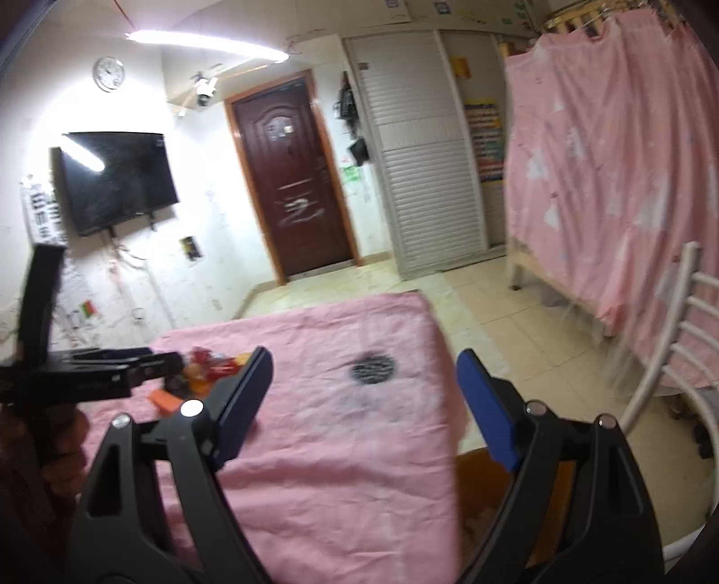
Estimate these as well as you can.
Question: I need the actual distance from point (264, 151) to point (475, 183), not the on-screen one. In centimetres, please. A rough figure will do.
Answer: Just about 199 cm.

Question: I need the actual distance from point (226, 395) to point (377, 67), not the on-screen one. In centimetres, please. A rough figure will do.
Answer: Just about 221 cm.

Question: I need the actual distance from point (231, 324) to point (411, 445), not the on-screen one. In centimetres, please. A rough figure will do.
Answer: Just about 40 cm.

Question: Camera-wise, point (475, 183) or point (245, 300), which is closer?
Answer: Going with point (475, 183).

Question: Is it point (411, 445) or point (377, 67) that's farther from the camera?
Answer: Point (377, 67).

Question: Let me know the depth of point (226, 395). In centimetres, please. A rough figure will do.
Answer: 8 cm from the camera.

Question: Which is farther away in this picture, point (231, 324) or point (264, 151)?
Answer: It would be point (264, 151).

